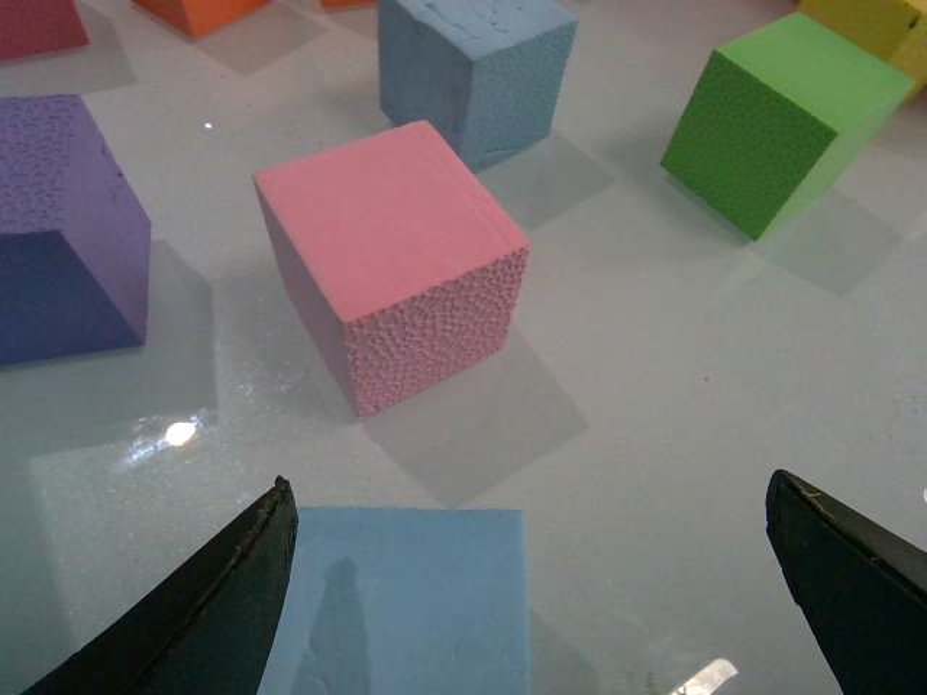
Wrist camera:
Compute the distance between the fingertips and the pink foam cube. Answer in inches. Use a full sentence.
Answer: From the fingertips, the distance to the pink foam cube comes to 3.0 in.
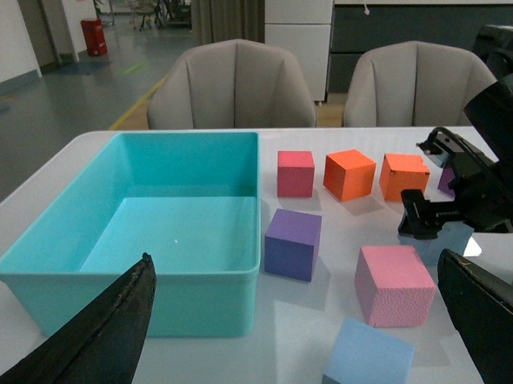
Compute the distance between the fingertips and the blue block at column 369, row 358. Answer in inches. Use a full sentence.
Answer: From the fingertips, the distance to the blue block at column 369, row 358 comes to 8.9 in.
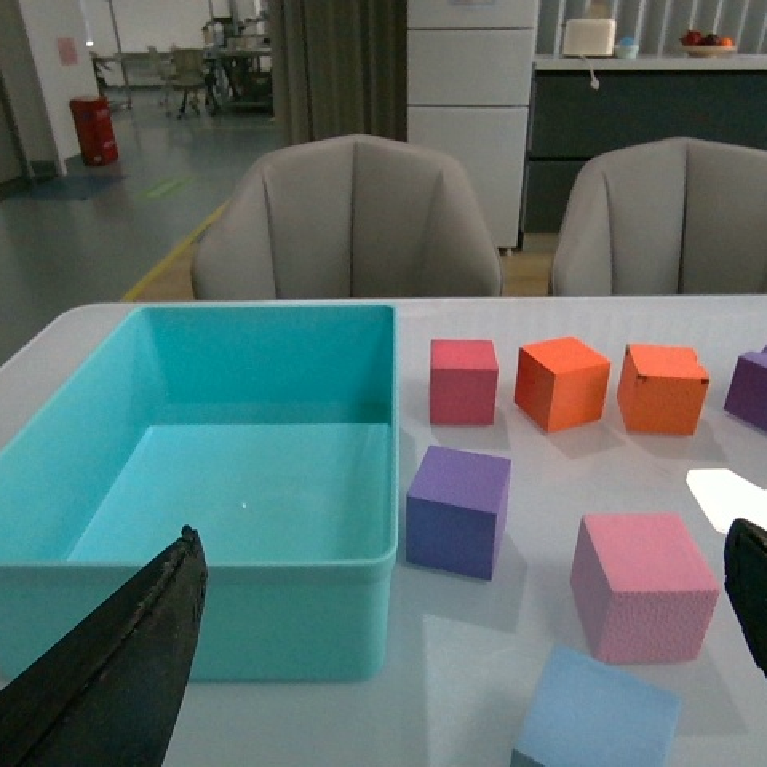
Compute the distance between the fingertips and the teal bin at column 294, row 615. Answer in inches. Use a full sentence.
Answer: From the fingertips, the distance to the teal bin at column 294, row 615 comes to 9.4 in.
